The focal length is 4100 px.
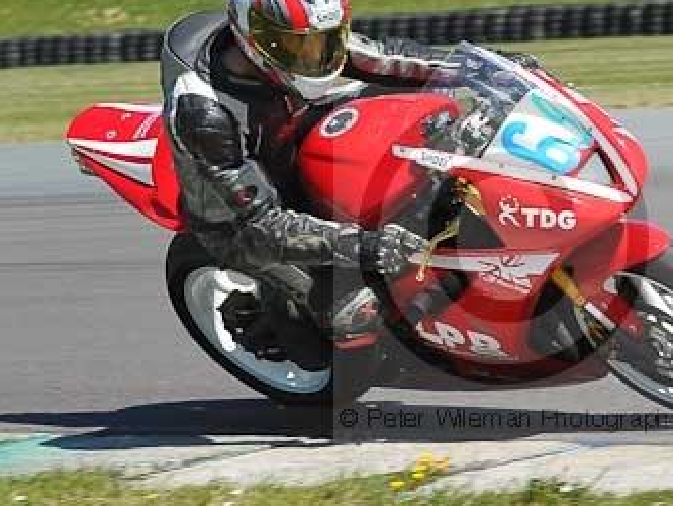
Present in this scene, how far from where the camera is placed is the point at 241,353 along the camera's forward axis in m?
14.9

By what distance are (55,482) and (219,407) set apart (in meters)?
2.78

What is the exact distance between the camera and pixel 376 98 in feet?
43.3

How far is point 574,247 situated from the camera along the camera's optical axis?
41.4ft

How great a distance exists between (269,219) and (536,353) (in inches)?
38.5

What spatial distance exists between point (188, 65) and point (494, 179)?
4.67ft

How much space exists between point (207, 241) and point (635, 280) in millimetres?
1610

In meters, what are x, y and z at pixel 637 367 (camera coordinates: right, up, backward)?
(0.97, -0.37, -13.25)

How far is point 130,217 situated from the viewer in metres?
26.3

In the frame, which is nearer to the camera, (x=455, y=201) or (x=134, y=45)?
(x=455, y=201)

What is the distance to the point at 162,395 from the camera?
15.6 meters

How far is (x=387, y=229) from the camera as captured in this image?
1284cm

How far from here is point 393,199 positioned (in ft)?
42.7

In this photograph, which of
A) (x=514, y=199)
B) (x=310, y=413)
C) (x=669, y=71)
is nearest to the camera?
(x=514, y=199)

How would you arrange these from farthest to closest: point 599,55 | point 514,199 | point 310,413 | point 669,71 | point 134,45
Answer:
point 134,45 → point 599,55 → point 669,71 → point 310,413 → point 514,199

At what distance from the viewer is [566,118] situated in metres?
12.6

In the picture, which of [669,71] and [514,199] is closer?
[514,199]

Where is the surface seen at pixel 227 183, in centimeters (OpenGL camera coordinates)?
(-34, 22, -1300)

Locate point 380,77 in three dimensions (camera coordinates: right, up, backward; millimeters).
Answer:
(151, 595, -13980)

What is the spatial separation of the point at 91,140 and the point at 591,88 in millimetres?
31870

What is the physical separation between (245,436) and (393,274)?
4.56 ft

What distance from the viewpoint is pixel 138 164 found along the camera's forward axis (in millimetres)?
14301

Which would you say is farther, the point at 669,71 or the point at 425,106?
the point at 669,71
